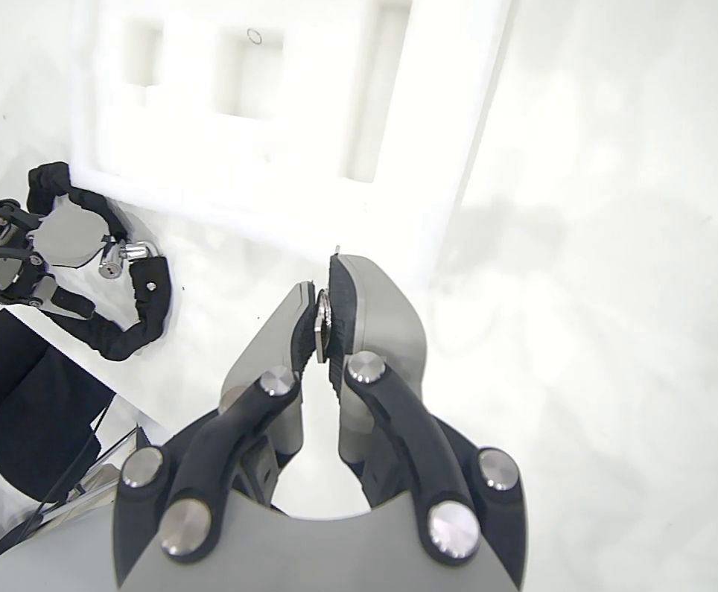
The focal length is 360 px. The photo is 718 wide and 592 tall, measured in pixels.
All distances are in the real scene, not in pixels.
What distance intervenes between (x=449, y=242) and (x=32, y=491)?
0.909 metres

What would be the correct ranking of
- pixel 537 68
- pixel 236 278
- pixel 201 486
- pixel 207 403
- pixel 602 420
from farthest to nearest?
pixel 207 403
pixel 236 278
pixel 602 420
pixel 537 68
pixel 201 486

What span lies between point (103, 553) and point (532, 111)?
60.0 cm

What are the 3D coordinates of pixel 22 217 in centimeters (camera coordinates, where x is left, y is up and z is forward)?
(26.0, 6.0, 24.5)

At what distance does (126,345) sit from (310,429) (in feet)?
0.649

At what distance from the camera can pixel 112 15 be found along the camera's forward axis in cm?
23.0

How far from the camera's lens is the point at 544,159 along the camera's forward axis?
0.676 ft

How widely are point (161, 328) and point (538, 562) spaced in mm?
381

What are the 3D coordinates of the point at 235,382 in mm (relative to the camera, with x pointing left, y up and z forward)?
(32, -22, 88)

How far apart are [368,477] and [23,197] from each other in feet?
1.647

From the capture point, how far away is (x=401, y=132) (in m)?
0.194

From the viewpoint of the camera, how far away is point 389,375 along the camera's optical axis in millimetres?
84

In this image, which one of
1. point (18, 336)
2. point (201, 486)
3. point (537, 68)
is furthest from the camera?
point (18, 336)

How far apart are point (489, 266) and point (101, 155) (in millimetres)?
306

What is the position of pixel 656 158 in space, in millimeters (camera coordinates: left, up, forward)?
(-158, 73, 189)

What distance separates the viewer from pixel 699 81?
0.569 feet

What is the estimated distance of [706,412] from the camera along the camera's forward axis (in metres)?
0.214

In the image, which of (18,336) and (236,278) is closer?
(236,278)

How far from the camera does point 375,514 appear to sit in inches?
2.50

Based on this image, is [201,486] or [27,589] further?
[27,589]

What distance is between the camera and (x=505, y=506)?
0.068m

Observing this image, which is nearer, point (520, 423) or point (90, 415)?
point (520, 423)

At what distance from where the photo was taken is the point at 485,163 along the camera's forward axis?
0.709 ft
